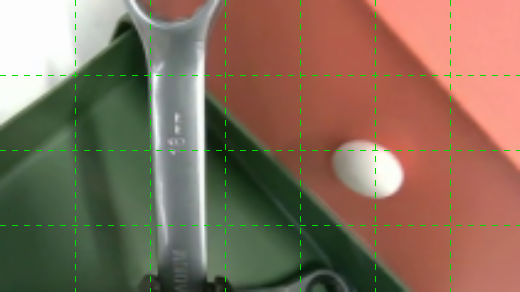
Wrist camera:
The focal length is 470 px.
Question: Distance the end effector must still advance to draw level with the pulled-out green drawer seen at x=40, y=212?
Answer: Approx. 6.1 cm.

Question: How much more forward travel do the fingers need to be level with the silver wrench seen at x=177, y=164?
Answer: Approx. 1.0 cm.

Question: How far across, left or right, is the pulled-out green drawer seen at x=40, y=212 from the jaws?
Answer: Left by 6.5 cm.

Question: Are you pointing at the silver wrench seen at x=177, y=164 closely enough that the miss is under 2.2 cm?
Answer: No.

